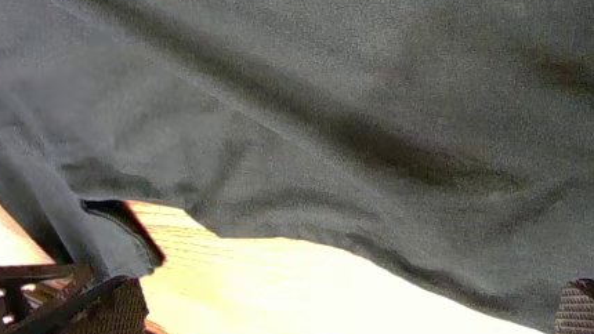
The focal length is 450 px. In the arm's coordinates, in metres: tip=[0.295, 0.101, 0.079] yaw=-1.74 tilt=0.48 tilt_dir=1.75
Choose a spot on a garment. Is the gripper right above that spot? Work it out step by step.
Garment: at (455, 83)
Going straight down, the gripper lands at: (462, 112)
Gap right in the picture ≈ -0.005 m
Gap up in the picture ≈ 0.010 m
Picture right, in the arm's axes = (cos(yaw), sin(yaw)) = (cos(-1.74), sin(-1.74)) = (-0.168, -0.986)
Picture up, in the arm's axes = (-sin(yaw), cos(yaw)) = (0.986, -0.168)
Move = gap right * picture right + gap up * picture up = -0.005 * (-0.168, -0.986) + 0.010 * (0.986, -0.168) = (0.011, 0.003) m
Target = tip + move = (0.295, 0.101) + (0.011, 0.003) = (0.306, 0.104) m
Length of the move = sqrt(0.011^2 + 0.003^2) = 0.011 m
Lined up (within 0.02 m)? 0.011 < 0.02, so yes
